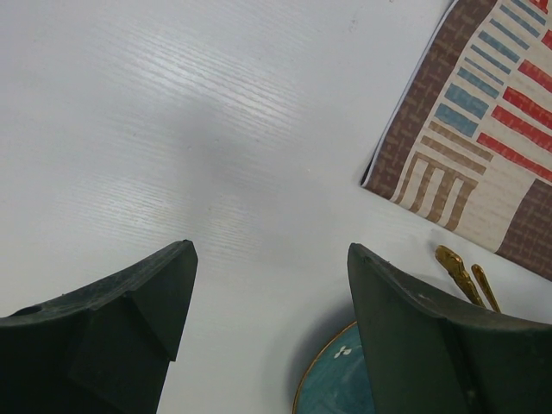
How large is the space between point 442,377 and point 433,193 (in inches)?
10.80

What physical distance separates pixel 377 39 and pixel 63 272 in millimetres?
305

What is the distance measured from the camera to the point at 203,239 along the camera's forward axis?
0.283m

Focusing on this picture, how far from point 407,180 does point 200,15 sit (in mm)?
210

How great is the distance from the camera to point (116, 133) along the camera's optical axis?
0.241 meters

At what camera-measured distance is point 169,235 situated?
27.6cm

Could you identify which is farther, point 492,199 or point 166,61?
point 492,199

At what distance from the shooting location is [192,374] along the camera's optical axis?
323 millimetres

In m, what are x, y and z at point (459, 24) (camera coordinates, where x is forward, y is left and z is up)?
(0.270, -0.147, 0.151)

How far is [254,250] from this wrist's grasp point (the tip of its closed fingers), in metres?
0.146

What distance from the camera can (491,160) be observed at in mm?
315

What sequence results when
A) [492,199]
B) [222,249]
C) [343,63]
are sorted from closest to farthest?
[343,63]
[222,249]
[492,199]

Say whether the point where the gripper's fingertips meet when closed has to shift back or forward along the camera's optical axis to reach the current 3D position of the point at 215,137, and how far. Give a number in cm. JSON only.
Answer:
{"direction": "forward", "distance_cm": 10.7}

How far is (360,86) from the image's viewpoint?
0.269 meters

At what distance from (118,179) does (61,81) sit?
73mm

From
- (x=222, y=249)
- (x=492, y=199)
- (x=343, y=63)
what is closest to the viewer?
(x=343, y=63)

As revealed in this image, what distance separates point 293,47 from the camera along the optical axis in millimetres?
249

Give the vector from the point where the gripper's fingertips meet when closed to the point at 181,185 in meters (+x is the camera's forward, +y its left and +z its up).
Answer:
(0.114, 0.069, 0.036)

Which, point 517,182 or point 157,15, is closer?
point 157,15

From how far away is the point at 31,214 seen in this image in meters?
0.246

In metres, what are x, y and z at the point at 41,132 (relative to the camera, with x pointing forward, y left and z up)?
(0.232, 0.160, 0.054)

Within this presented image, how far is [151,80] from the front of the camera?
0.236 metres

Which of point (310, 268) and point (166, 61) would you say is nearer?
point (166, 61)

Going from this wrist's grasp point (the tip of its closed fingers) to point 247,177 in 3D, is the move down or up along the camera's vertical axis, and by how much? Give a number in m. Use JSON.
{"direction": "up", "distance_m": 0.044}

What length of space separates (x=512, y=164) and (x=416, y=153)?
0.106 m

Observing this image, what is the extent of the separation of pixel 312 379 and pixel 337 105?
0.246 m

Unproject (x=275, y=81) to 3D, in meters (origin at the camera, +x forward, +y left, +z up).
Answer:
(0.254, 0.001, 0.097)
